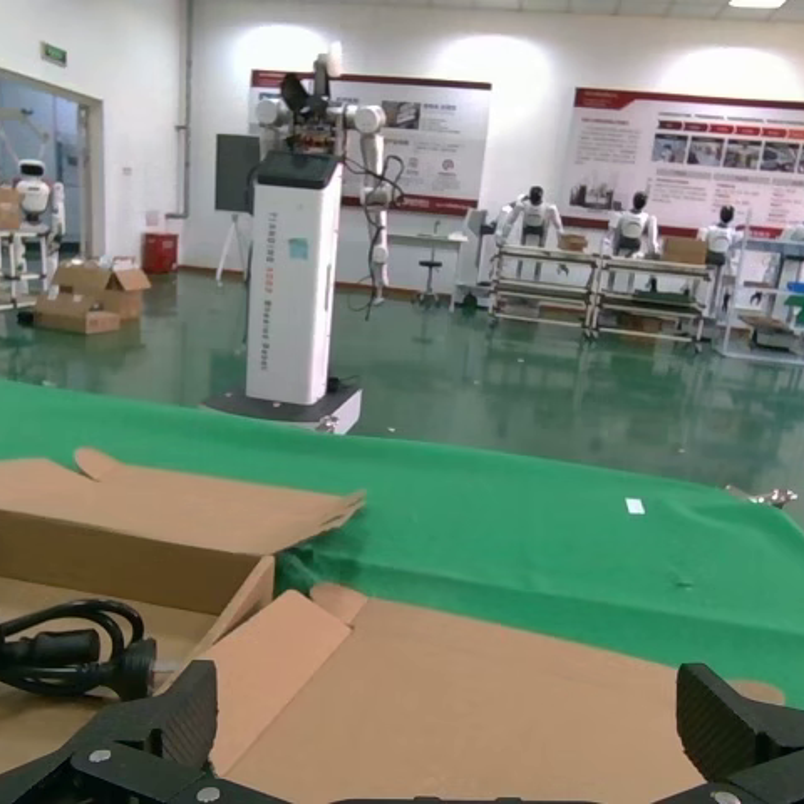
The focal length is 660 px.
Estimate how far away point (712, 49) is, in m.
5.94
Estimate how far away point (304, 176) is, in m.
2.44
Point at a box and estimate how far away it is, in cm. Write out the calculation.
Location: (682, 250)
Edges: (663, 248), (706, 253)
Size in the image = sqrt((706 - 663)^2 + (253 - 248)^2) = 43 px
Real size: about 37.7 cm
Distance from the camera = focal length * real size / size in the image = 660 * 37.7 / 43 = 578.7 cm
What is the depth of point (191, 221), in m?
7.06
